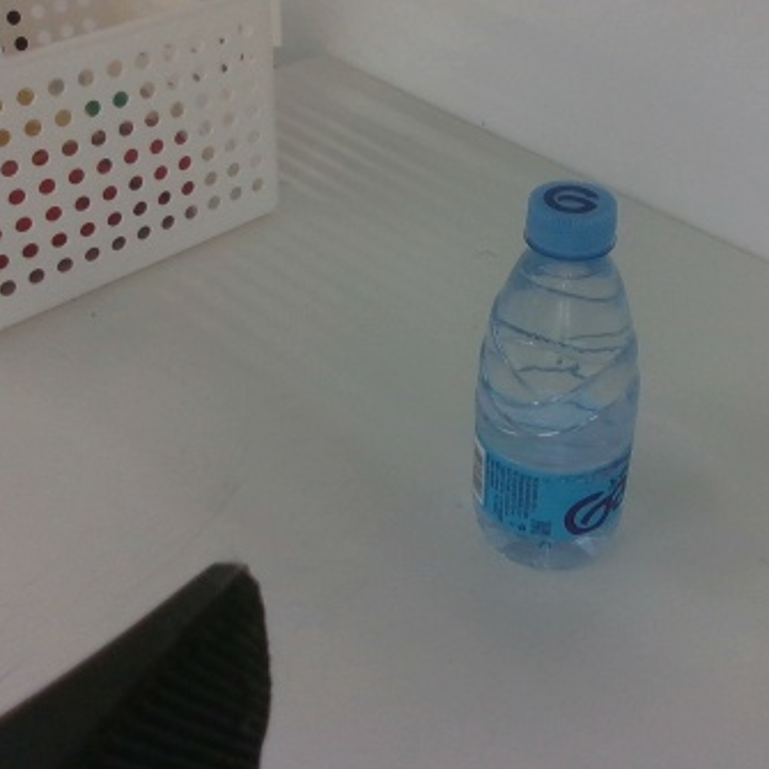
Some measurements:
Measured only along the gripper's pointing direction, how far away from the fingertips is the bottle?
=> Around 24.7 cm to go.
